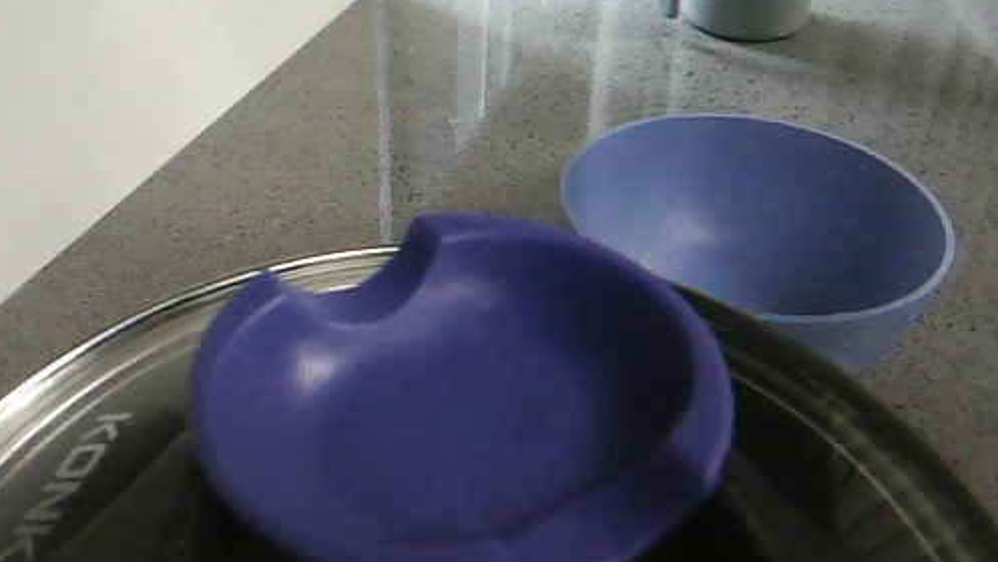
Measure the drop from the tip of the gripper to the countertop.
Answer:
18.4 centimeters
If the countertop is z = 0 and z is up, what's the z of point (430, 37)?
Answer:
0.0 centimeters
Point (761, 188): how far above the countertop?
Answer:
3.2 centimeters
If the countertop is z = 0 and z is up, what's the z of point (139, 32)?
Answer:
7.4 centimeters
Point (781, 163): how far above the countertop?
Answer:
4.4 centimeters
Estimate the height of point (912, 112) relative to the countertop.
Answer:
0.0 centimeters
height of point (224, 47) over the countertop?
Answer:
3.5 centimeters
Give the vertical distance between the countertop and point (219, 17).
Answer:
5.3 centimeters
